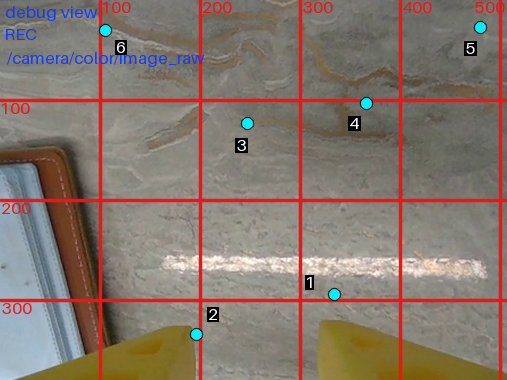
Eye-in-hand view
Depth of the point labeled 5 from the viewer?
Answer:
~10.8 centimetres.
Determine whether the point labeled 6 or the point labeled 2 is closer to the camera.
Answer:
The point labeled 6.
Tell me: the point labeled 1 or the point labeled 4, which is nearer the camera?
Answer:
The point labeled 4.
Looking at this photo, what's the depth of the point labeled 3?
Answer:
~13.3 centimetres.
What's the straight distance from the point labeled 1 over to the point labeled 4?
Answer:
~6.2 centimetres.
